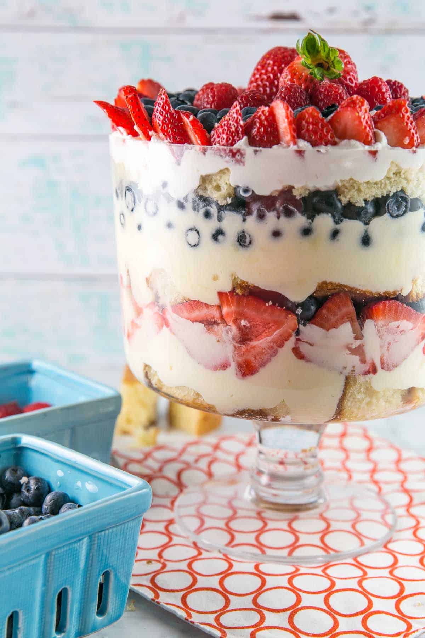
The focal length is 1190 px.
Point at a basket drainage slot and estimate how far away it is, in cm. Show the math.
Pixel: (103, 593)
Edge pixels: (101, 617), (107, 569)
Span in the image = √((107 − 101)² + (617 − 569)²) = 48 px
Actual span ≈ 2.3 cm
Depth = focal length × actual span ÷ span in the image = 1190 × 2.3 ÷ 48 = 57.0 cm
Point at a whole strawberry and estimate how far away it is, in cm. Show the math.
Pixel: (271, 71)
Edge pixels: (258, 90), (286, 46)
Span in the image = √((286 − 258)² + (90 − 46)²) = 52 px
Actual span ≈ 2.9 cm
Depth = focal length × actual span ÷ span in the image = 1190 × 2.9 ÷ 52 = 66.4 cm
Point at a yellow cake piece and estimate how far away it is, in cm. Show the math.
Pixel: (192, 419)
Edge pixels: (168, 413), (219, 426)
Span in the image = √((219 − 168)² + (426 − 413)²) = 53 px
Actual span ≈ 3.7 cm
Depth = focal length × actual span ÷ span in the image = 1190 × 3.7 ÷ 53 = 83.1 cm
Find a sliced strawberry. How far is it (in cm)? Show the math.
Pixel: (255, 330)
Edge pixels: (246, 296), (264, 366)
Span in the image = √((264 − 246)² + (366 − 296)²) = 72 px
Actual span ≈ 3.6 cm
Depth = focal length × actual span ÷ span in the image = 1190 × 3.6 ÷ 72 = 59.5 cm
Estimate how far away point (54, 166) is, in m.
1.076
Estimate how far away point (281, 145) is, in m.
0.573
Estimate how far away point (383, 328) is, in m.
0.601
